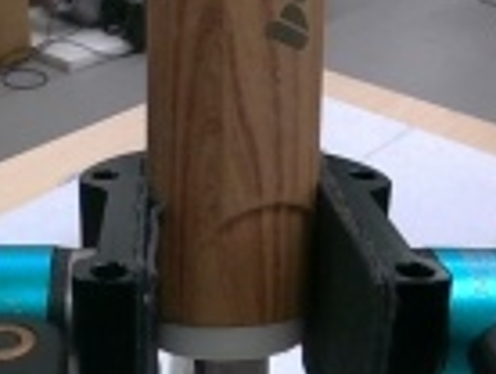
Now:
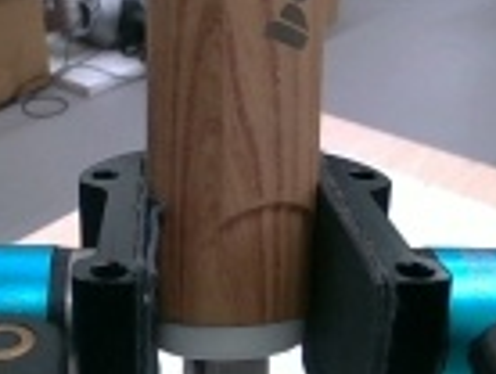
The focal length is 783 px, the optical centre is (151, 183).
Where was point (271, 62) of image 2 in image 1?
moved
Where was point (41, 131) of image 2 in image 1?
[20, 102]
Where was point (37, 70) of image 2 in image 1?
[19, 42]
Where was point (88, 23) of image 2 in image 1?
out of view
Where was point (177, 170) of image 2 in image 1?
on the gripper
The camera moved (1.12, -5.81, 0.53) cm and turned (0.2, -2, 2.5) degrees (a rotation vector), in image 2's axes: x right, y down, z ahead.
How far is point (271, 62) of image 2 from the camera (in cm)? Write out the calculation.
In image 1: it moved, so can't triangulate
Depth ≈ 8.9 cm
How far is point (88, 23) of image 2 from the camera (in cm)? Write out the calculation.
In image 1: out of view, so can't triangulate
Depth ≈ 262.0 cm
